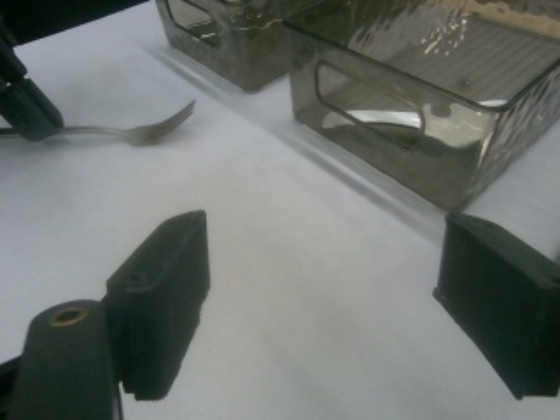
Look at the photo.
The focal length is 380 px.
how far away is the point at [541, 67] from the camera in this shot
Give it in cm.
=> 32.0
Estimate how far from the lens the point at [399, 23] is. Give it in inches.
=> 13.1
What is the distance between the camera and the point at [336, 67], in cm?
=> 22.9
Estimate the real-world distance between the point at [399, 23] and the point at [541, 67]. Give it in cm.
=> 12.7
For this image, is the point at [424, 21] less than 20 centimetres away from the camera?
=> nope
